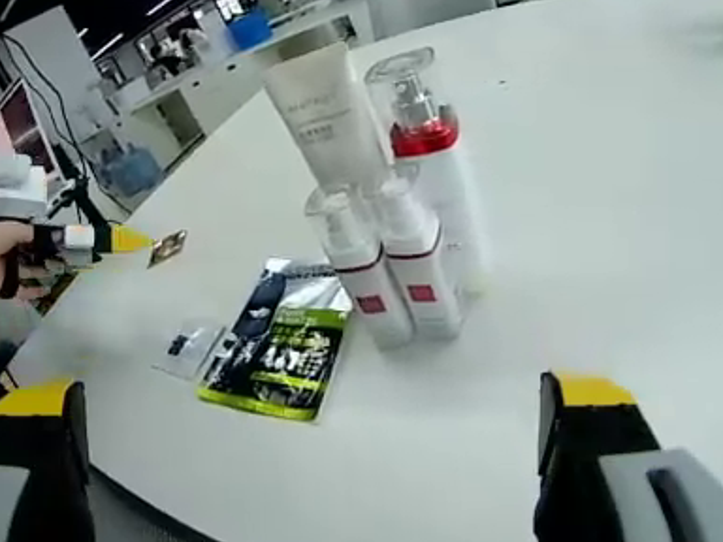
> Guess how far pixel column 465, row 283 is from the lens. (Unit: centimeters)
26.3
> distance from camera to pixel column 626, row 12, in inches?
21.7
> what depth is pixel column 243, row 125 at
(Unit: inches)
33.0
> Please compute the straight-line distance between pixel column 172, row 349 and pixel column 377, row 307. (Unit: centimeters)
23.0
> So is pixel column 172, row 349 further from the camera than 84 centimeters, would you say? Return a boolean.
false
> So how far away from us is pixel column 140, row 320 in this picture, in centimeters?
40.7
